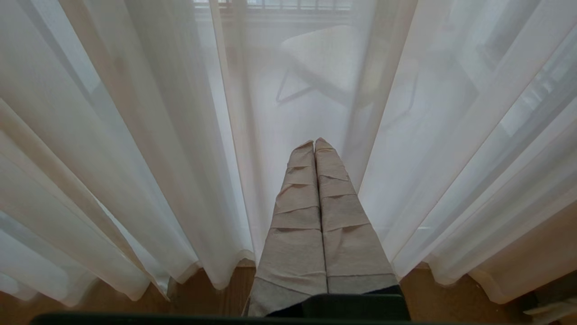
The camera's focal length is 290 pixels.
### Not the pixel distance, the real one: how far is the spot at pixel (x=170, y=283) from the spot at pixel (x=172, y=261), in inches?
Close to 4.6 in.

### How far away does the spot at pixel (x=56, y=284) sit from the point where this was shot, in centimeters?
About 101.7 cm from the camera.

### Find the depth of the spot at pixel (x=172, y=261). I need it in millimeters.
Depth: 1005 mm.

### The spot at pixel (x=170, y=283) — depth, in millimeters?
Somewhere near 1057 mm.

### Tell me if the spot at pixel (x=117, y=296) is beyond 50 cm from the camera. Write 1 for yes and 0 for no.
1

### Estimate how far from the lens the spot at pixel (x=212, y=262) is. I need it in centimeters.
I'd say 96.9 cm.

